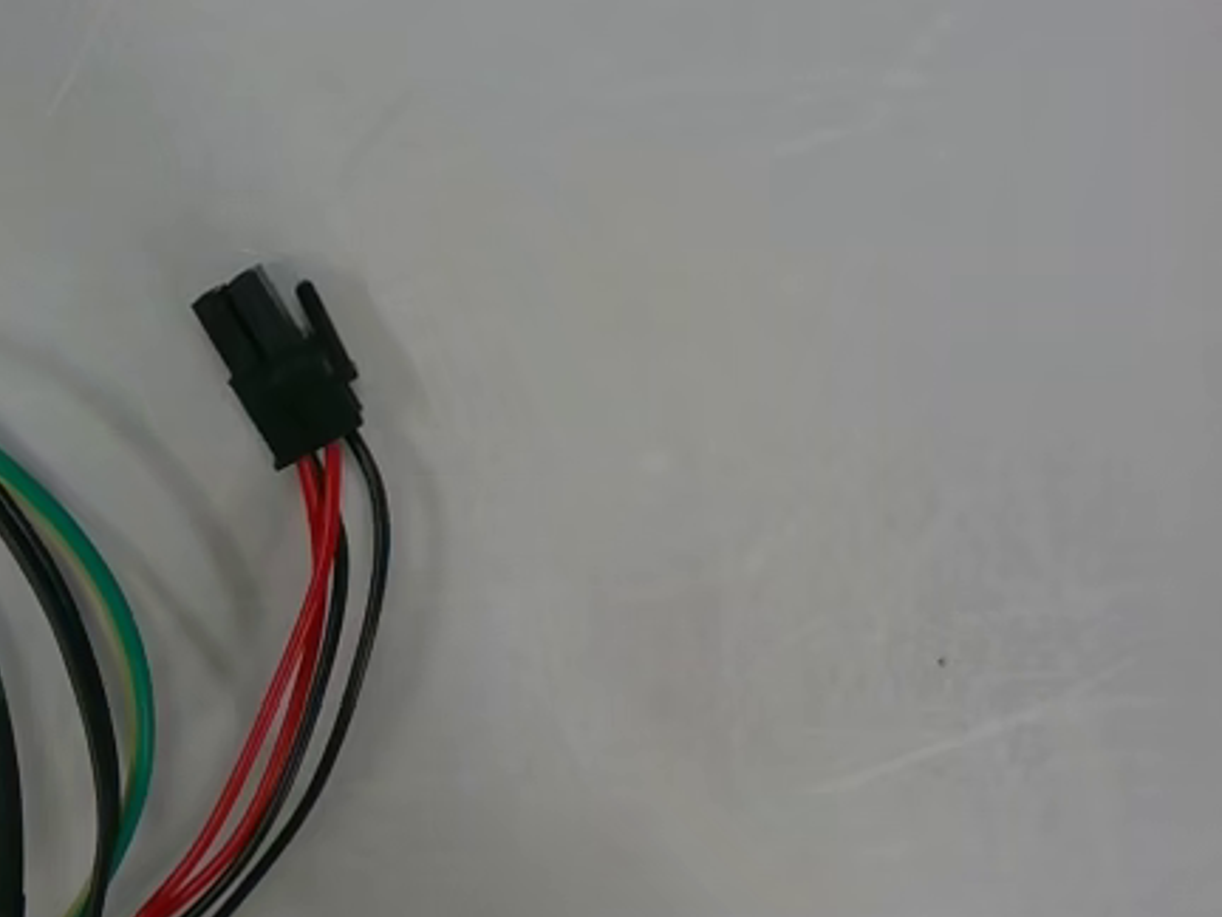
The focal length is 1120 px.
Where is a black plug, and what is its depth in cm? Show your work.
Pixel: (281, 366)
Edge pixels: (241, 273), (327, 445)
Apparent size = sqrt((327 - 241)^2 + (445 - 273)^2) = 192 px
True size ≈ 2.7 cm
Distance = focal length * true size / apparent size = 1120 * 2.7 / 192 = 15.8 cm
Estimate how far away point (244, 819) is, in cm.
18.9
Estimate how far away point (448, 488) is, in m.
0.179
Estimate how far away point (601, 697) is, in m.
0.196
